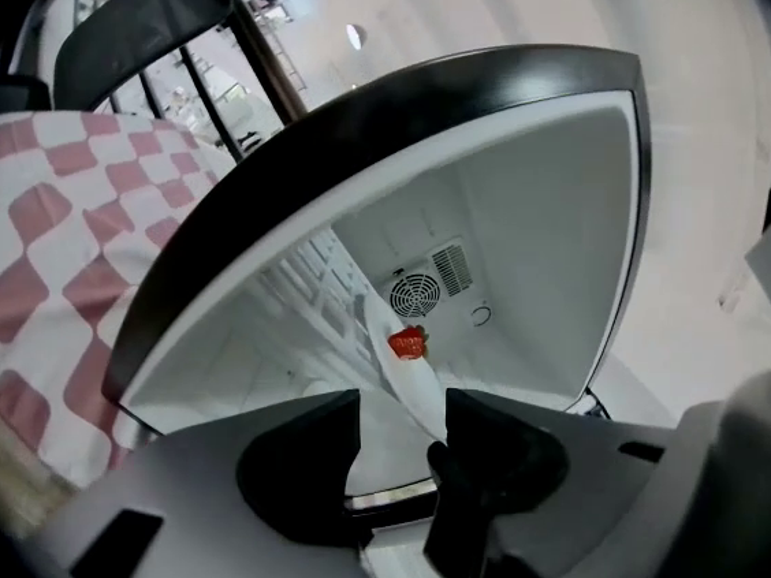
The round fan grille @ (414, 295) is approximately 0.077 m in width.
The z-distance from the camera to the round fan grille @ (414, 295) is 0.308 m.
